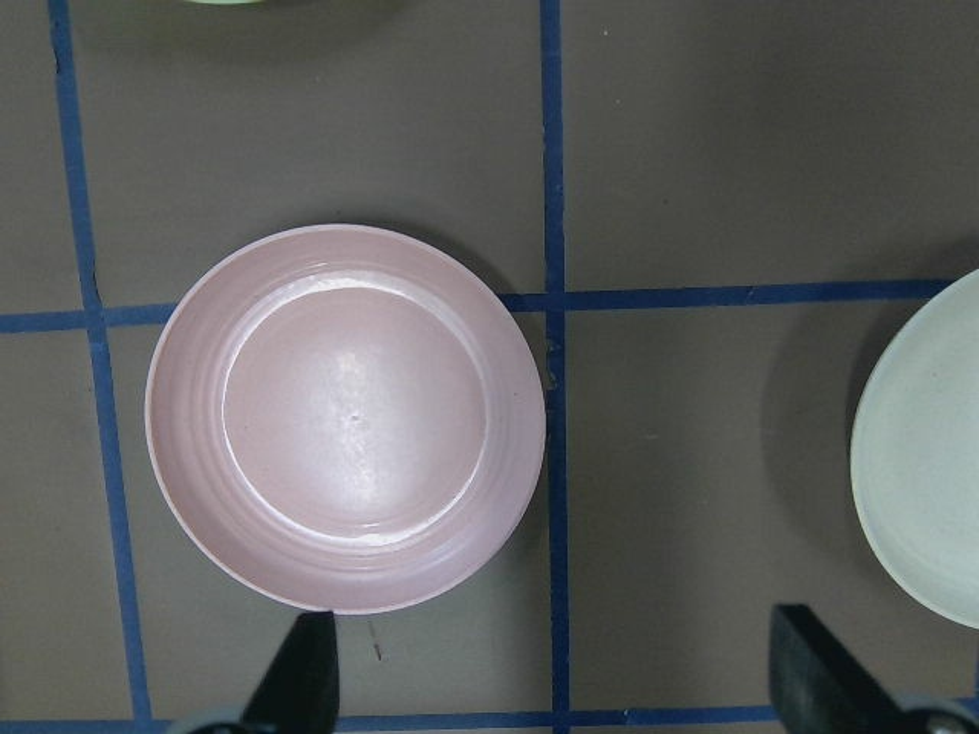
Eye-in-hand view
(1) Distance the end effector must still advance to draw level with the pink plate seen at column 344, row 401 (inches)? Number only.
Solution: 8.8
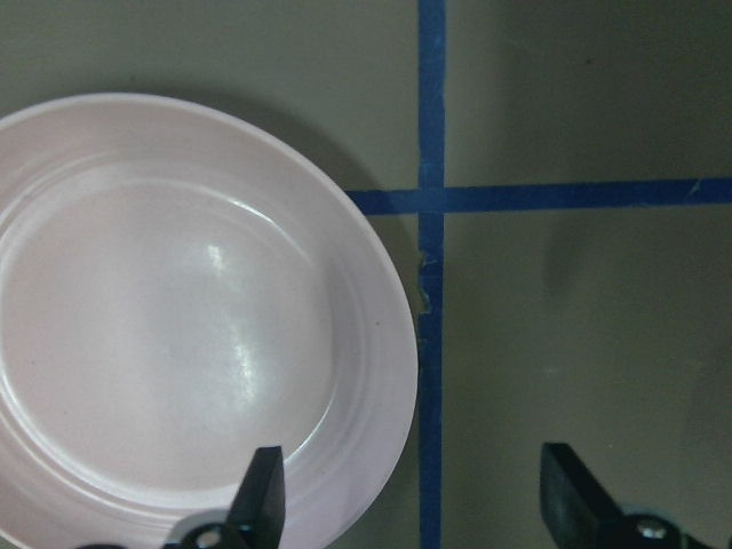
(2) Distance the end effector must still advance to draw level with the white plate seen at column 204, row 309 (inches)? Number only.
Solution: 2.3
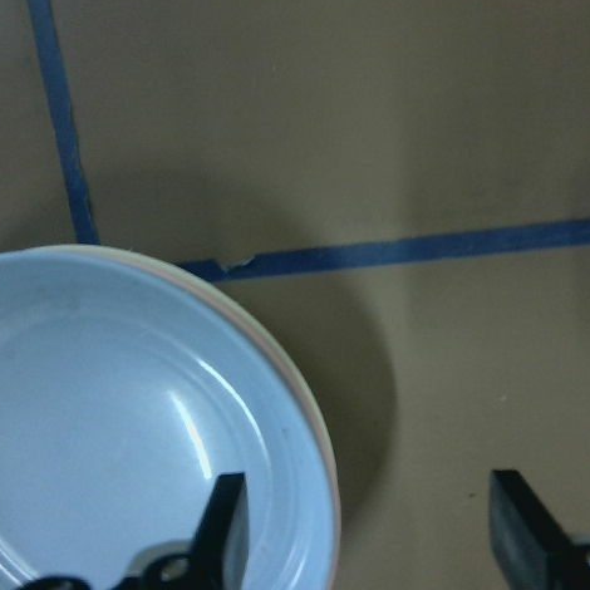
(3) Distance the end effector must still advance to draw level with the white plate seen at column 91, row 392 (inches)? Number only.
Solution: 3.8
